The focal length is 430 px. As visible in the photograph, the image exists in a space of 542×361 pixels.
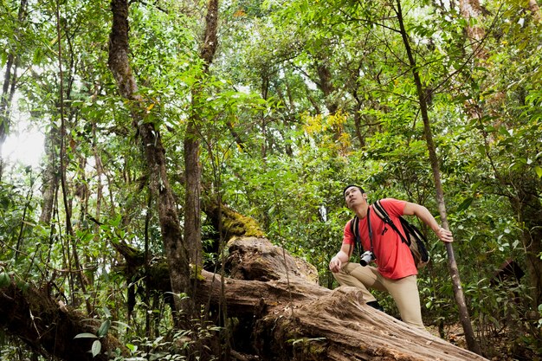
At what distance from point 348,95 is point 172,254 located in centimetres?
1222

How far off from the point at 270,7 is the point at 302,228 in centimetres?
968

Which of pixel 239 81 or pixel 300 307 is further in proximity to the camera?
pixel 239 81

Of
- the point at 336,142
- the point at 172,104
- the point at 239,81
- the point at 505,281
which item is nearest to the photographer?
the point at 172,104

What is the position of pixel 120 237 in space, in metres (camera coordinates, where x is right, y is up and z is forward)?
(-1.60, -0.61, 4.62)

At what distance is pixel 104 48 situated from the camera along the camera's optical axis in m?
7.99

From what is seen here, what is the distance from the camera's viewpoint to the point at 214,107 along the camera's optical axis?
14.6ft

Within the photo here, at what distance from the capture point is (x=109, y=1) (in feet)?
18.6

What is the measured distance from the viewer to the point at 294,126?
1677cm

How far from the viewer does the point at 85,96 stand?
950cm

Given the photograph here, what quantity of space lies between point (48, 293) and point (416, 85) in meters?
4.36

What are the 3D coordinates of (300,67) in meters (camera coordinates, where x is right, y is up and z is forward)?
(1.20, 4.51, 17.36)

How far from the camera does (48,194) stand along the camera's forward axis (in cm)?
1134

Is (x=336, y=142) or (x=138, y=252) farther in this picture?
(x=336, y=142)

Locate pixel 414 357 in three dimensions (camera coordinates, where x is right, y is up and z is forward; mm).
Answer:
(1011, -1252, 3053)

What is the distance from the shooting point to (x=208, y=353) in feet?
14.6

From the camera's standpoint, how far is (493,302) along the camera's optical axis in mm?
5258

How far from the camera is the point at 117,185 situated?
8.05 m

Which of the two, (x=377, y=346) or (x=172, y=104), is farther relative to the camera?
(x=172, y=104)

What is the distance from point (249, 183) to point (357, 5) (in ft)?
13.4

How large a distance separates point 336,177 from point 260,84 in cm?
672

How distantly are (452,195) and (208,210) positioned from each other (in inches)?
178

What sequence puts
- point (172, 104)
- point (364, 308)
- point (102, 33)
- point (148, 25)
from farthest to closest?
point (148, 25) > point (102, 33) > point (172, 104) > point (364, 308)
